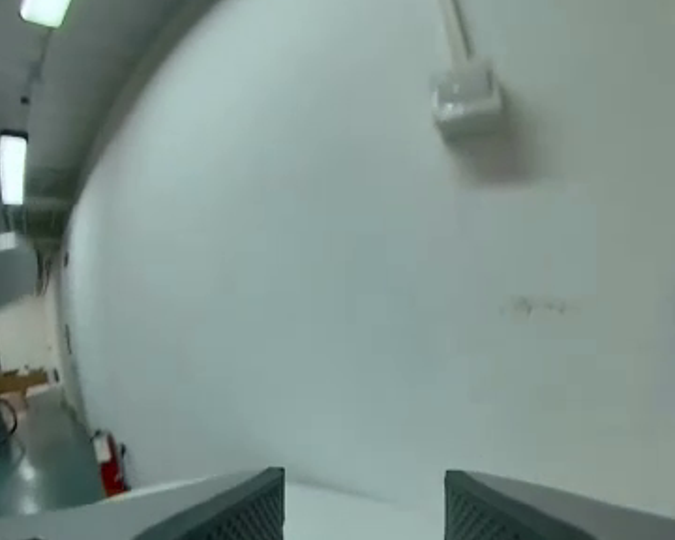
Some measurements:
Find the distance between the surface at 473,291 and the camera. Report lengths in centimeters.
Close to 31.4 centimeters.
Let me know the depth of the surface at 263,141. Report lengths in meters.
It's 0.565 meters away.
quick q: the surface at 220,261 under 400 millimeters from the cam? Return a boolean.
false
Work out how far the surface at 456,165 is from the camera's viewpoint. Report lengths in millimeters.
About 336 millimeters.
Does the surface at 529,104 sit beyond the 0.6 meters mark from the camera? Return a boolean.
false
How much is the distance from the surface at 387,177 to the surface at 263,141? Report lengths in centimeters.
Best guess: 30.7 centimeters.
